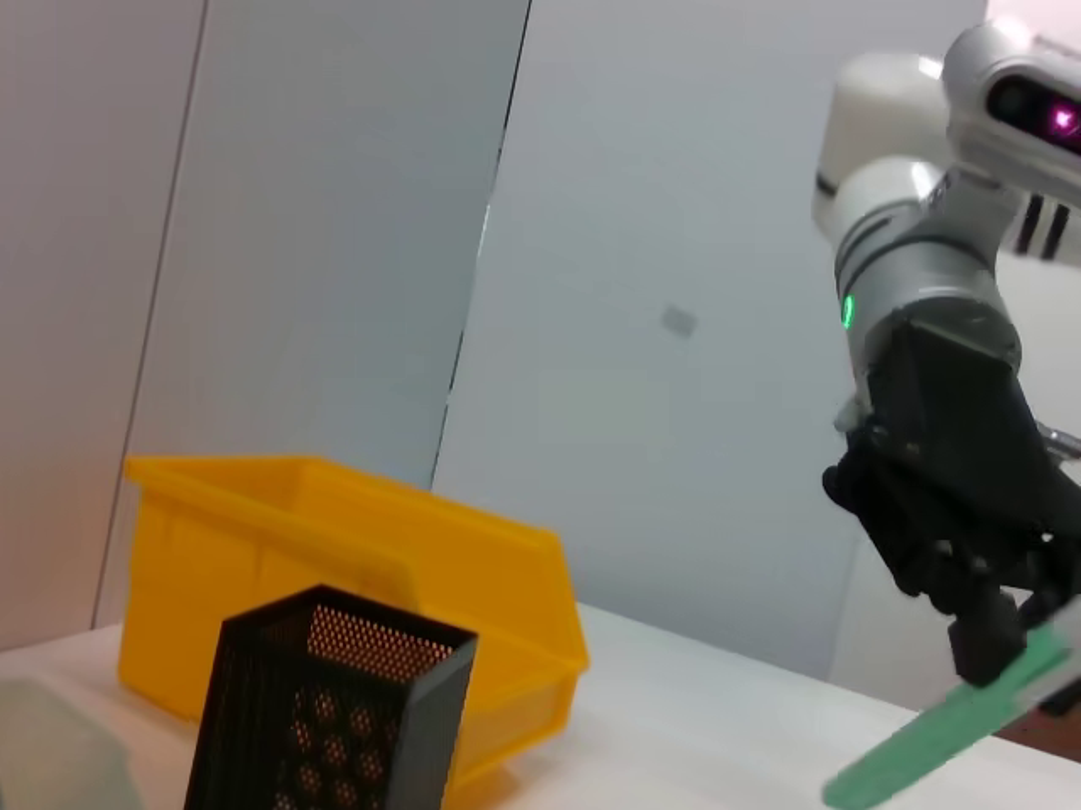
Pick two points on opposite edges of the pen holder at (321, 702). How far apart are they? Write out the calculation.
Real size ~ 9.6 cm
Opposite edges: (206, 688), (457, 737)
Size in the image = sqrt((457 - 206)**2 + (737 - 688)**2) = 256 px
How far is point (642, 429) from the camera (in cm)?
96.4
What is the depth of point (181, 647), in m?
0.518
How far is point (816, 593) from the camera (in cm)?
95.2
